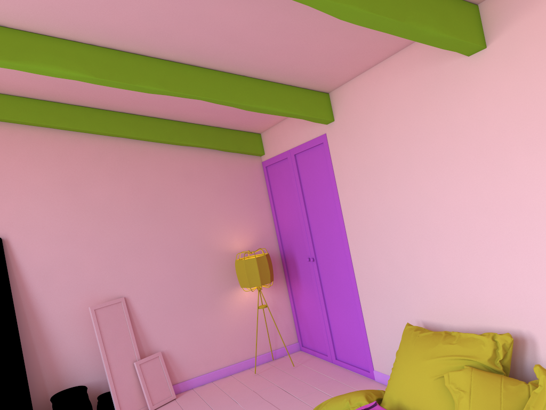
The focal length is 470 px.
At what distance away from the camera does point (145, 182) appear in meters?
5.69

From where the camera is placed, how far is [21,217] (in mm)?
5119

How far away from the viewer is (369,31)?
3.39 meters

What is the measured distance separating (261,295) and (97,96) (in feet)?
9.71

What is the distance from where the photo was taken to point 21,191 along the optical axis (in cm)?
514

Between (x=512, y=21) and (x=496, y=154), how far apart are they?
2.63 ft

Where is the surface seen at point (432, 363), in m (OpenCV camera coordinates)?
(1.10, 1.06, 3.27)

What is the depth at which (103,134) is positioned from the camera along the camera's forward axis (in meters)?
5.49

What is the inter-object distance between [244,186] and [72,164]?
2.09 meters

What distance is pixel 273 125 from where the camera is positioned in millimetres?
5812

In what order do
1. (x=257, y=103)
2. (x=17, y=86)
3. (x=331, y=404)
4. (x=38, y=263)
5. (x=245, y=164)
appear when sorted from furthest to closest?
(x=245, y=164) → (x=38, y=263) → (x=17, y=86) → (x=257, y=103) → (x=331, y=404)

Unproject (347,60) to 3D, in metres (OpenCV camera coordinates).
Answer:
(0.61, -1.23, 3.88)

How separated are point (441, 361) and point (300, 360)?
2.94 m

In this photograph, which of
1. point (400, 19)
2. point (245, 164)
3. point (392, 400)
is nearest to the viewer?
point (400, 19)

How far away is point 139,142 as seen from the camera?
224 inches

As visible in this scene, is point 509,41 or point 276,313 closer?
point 509,41

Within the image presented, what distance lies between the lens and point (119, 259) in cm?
550

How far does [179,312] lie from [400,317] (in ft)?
8.91

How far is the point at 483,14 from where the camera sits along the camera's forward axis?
2.97 metres

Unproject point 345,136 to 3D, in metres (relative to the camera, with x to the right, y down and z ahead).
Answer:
(0.70, -0.70, 4.53)

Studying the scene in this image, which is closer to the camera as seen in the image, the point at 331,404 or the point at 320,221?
the point at 331,404

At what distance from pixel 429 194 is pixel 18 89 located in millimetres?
4168

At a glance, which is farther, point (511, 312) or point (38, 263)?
point (38, 263)
